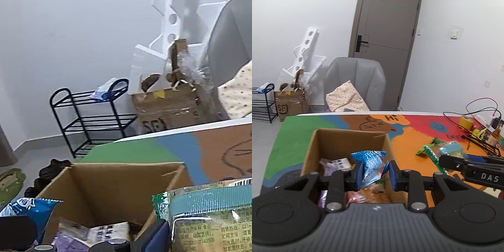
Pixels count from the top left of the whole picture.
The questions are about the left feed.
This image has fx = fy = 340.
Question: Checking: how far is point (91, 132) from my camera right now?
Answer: About 2.64 meters from the camera.

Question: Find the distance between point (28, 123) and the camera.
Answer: I'd estimate 2.98 meters.

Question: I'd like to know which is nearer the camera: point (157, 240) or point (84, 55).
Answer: Point (157, 240) sits closer.

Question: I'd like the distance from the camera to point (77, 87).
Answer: 2.55 meters from the camera.

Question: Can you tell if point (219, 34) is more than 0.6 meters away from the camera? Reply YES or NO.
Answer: YES

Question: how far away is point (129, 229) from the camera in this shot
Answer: I'd estimate 0.36 meters.

